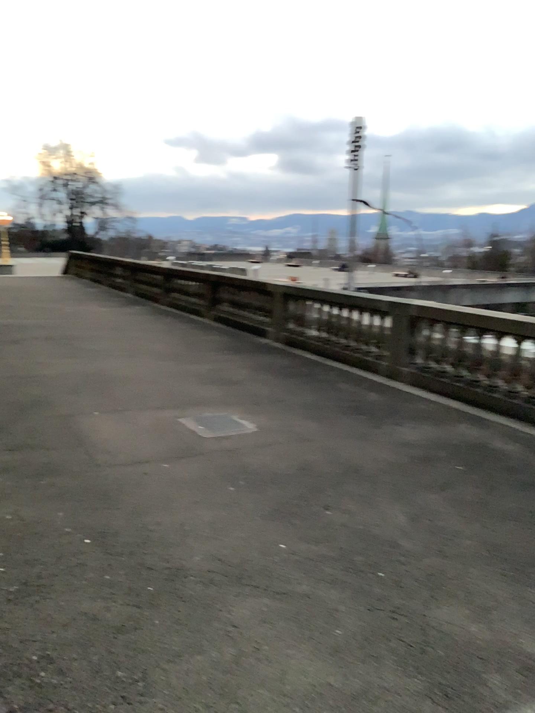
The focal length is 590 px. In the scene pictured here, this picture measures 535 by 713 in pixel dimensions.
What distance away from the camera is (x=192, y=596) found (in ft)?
9.37

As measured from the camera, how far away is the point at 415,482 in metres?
4.42

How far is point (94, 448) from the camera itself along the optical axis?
475 centimetres

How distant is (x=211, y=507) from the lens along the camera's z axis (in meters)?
3.83

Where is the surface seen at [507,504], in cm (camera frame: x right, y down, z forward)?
(168, 109, 414)

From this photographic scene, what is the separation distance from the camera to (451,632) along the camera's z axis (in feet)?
8.91

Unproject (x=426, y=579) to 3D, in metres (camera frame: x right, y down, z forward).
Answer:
(0.85, 1.22, 3.13)

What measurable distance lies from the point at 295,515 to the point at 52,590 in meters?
1.53

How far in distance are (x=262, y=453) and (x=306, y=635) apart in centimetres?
226

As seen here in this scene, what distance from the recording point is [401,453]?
4984 millimetres

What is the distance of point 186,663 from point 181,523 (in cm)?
120

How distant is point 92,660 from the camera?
2.40 meters

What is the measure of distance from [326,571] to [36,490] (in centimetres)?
202

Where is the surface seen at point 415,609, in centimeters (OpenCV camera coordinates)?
(72, 126, 286)

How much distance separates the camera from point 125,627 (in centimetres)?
261

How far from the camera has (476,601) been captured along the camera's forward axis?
297 centimetres
